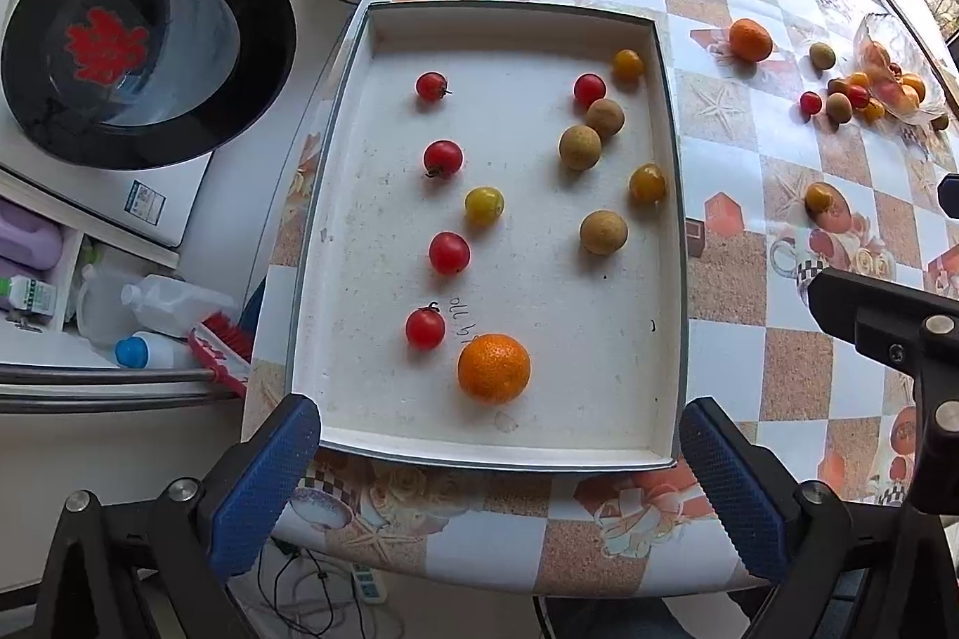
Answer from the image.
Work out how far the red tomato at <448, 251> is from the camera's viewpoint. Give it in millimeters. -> 234 millimeters.
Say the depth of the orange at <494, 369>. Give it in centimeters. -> 20.7 centimeters.
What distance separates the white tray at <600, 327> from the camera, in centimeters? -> 24.4 centimeters.
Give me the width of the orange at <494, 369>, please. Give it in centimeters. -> 3.6 centimeters.
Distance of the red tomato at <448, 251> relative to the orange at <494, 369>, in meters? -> 0.069 meters.
